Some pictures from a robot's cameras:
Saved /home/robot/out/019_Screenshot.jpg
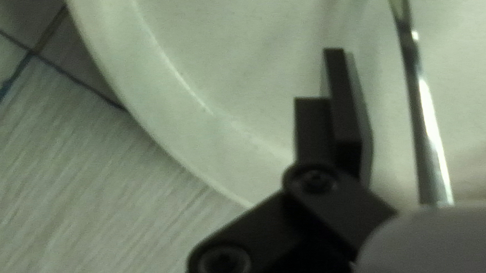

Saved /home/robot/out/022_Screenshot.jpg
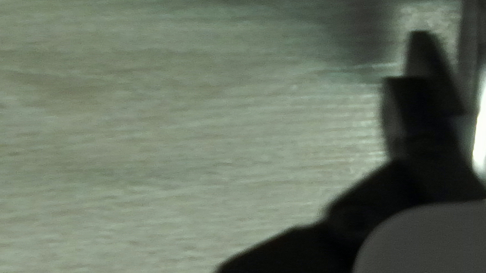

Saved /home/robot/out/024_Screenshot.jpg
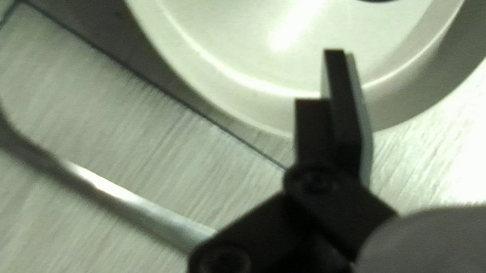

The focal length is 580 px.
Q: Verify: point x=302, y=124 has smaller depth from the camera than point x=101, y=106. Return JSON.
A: {"result": true}
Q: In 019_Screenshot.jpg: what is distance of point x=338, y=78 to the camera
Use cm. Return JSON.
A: {"result_cm": 12.7}
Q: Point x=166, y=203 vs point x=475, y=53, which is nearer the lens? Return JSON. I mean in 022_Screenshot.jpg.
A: {"result": "point x=475, y=53"}
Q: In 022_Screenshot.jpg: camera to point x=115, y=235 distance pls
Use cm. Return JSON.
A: {"result_cm": 19.5}
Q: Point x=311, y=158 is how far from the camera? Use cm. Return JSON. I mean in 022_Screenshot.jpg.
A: {"result_cm": 18.0}
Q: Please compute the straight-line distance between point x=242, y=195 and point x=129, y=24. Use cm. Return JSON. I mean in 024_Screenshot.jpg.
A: {"result_cm": 10.2}
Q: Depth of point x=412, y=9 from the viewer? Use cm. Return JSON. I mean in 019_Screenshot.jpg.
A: {"result_cm": 21.2}
